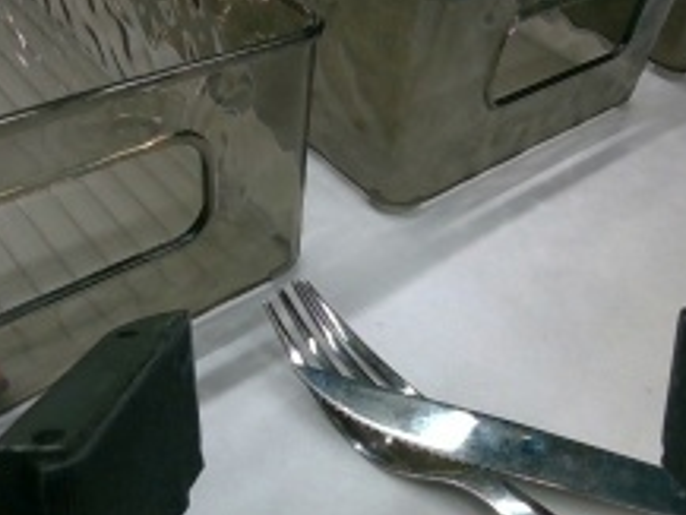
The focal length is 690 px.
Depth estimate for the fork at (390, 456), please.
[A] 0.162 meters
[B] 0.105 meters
A
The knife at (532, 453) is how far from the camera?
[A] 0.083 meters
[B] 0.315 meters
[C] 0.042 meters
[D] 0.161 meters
D
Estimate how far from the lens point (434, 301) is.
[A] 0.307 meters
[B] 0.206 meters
B
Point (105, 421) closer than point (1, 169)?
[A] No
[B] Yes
B
